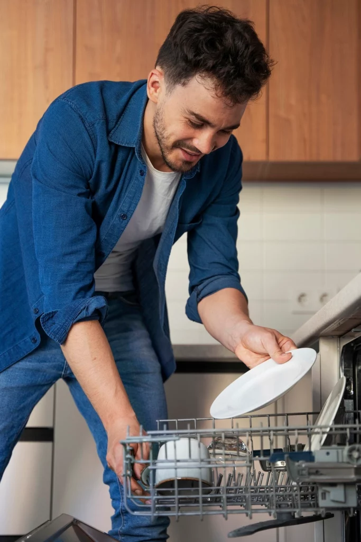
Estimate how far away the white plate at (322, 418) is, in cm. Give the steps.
Opposite edges: (344, 376), (312, 450)
Real span ≈ 10.9 cm
Span in pixels = sqrt((344 - 312)^2 + (450 - 376)^2) = 81 px
Focal length ≈ 1200 px
Depth = focal length * real span / span in pixels = 1200 * 10.9 / 81 = 161.5 cm
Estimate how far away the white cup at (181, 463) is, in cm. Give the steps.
Opposite edges: (141, 476), (212, 476)
Real span ≈ 9.4 cm
Span in pixels = 212 - 141 = 71 px
Depth = focal length * real span / span in pixels = 1200 * 9.4 / 71 = 158.9 cm
